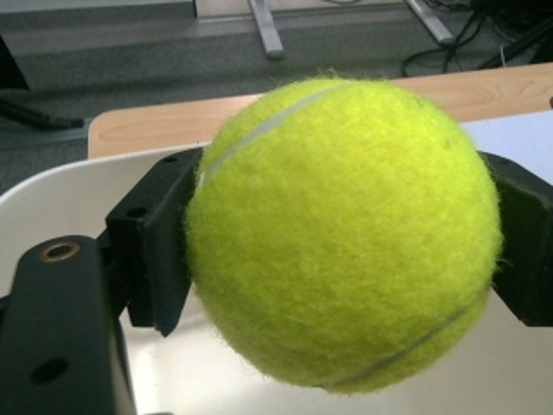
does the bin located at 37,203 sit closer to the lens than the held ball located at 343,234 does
No.
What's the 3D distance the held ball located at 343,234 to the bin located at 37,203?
12.8 centimetres.
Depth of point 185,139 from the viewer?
36.6 centimetres.
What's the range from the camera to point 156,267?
8.0 centimetres.
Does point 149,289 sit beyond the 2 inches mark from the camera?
Yes.
